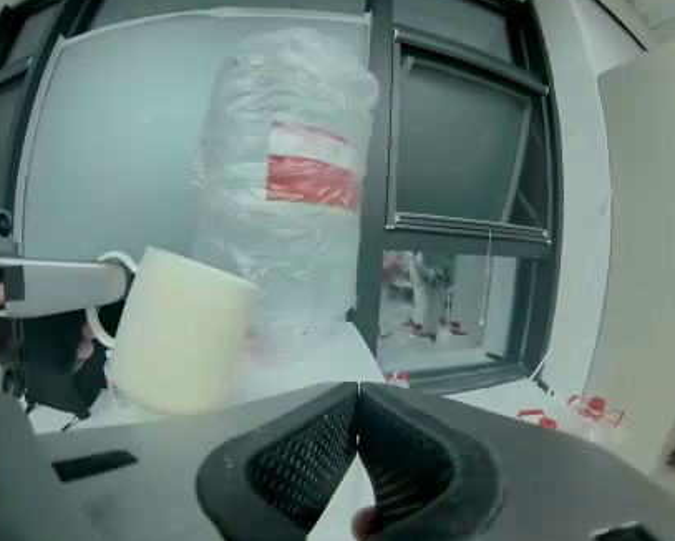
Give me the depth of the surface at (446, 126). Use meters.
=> 0.977 m
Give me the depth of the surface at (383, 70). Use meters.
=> 0.774 m
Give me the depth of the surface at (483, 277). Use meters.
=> 1.275 m
